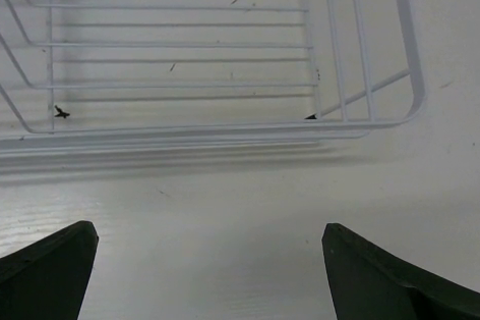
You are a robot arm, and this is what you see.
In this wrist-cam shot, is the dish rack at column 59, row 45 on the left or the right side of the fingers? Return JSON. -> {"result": "left"}
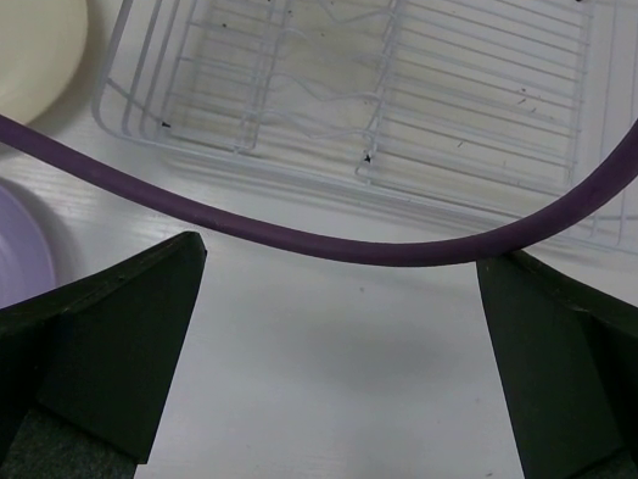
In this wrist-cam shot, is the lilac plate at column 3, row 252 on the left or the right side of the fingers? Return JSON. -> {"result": "left"}
